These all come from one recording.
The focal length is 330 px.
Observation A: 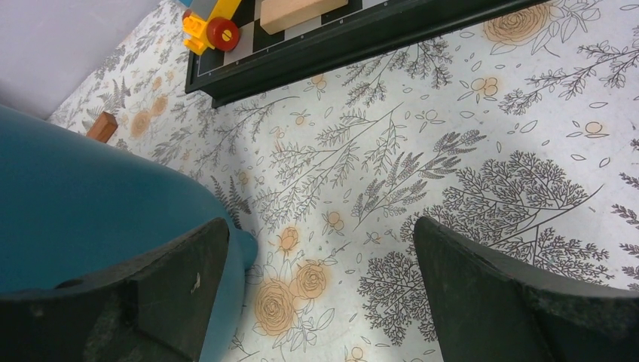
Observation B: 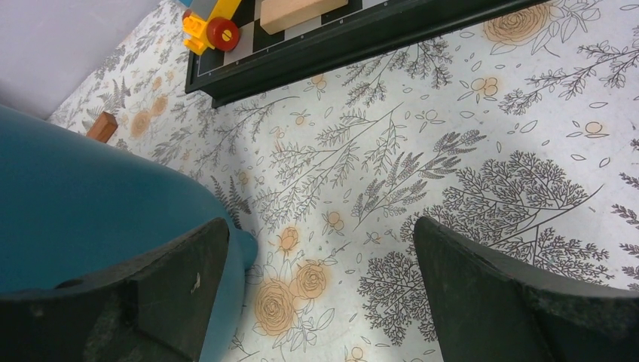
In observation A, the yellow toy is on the left.
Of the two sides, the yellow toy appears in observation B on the left.
